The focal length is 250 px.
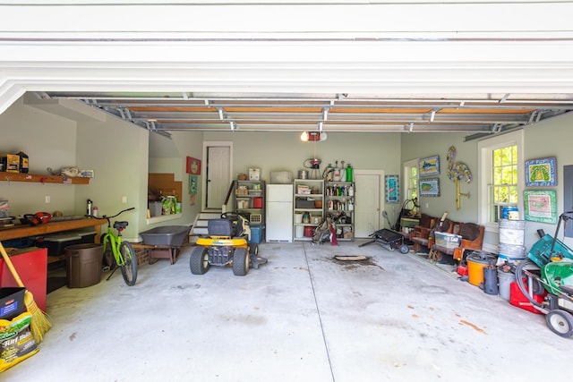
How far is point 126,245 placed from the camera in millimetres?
3426

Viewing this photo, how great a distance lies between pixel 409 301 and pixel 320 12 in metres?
3.22

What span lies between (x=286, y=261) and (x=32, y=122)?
4659mm

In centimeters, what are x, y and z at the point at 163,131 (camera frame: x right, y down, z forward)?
(-258, -124, 521)

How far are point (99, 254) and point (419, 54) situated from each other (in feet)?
14.0

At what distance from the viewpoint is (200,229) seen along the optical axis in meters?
6.27

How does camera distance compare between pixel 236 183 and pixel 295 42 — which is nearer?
pixel 295 42

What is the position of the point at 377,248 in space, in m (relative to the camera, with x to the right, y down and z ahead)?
(2.21, 1.40, 6.05)

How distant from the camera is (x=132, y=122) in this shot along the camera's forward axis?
405cm

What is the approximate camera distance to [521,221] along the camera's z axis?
339 centimetres

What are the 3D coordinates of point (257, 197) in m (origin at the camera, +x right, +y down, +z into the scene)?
(-0.82, 0.18, 7.03)

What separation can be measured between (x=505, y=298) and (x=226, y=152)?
22.5 feet

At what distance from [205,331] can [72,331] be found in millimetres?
1242

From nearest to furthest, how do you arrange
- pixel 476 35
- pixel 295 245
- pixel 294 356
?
pixel 476 35, pixel 294 356, pixel 295 245

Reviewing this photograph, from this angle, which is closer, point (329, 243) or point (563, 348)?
point (563, 348)

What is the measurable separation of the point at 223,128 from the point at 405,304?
3.69 m

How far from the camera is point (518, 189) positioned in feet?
12.4

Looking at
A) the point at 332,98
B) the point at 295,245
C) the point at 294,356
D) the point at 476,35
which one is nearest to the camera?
the point at 476,35

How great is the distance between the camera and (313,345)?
2143 millimetres

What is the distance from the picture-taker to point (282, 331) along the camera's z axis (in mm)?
2357

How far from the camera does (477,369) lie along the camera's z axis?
6.16 feet

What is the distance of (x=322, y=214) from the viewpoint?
7207 millimetres
